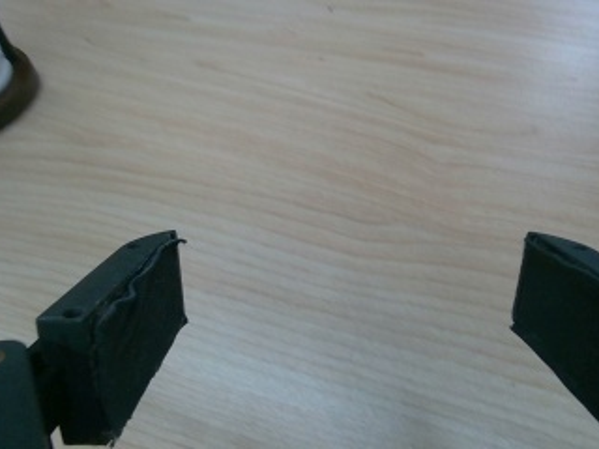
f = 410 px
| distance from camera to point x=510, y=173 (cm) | 20.4 |
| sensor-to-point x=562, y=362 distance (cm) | 7.9 |
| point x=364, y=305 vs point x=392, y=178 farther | point x=392, y=178 |
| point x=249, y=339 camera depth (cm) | 15.3 |
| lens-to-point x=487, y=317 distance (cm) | 15.6 |
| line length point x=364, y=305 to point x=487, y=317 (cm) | 4.8 |
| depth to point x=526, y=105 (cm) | 23.9 |
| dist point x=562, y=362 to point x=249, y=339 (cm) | 10.3 |
